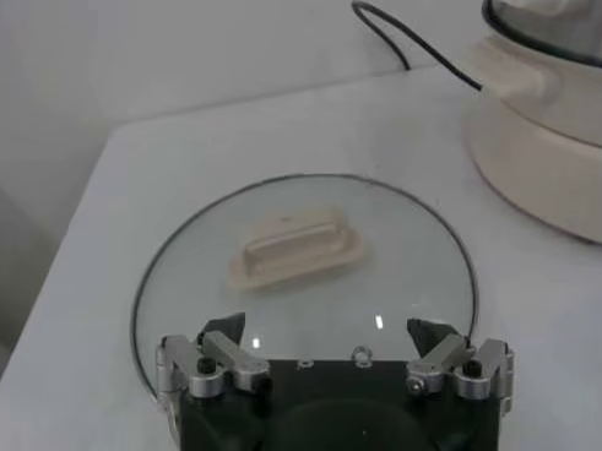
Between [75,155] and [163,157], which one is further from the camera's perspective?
[75,155]

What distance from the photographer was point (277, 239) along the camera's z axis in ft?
1.019

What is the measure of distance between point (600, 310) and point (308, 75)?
0.467 m

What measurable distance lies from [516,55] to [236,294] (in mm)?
288

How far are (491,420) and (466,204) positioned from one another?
11.03 inches

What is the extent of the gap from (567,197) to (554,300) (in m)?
0.084

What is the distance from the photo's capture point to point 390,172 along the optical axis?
0.437 m

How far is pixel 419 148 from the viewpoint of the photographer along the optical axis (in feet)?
1.512

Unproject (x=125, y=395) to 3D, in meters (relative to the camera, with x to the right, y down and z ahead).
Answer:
(-0.129, 0.125, 0.296)

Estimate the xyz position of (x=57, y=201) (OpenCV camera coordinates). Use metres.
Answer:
(-0.411, -0.040, 0.680)

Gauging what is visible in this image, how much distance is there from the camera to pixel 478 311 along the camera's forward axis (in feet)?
0.997

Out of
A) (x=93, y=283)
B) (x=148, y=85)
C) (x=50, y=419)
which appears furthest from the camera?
(x=148, y=85)

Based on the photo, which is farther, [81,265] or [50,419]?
[81,265]

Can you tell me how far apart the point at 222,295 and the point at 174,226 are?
0.122m

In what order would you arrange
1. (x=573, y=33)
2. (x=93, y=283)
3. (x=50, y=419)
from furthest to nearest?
(x=93, y=283), (x=50, y=419), (x=573, y=33)

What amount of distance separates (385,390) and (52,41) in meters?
0.598

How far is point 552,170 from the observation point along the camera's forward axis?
1.044ft

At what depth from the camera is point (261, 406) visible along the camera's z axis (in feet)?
0.464

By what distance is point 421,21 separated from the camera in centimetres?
56.8

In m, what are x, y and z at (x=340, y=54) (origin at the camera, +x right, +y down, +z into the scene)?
(0.057, -0.247, 0.583)

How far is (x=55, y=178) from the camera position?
25.71 inches

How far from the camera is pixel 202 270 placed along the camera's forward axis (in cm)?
36.4
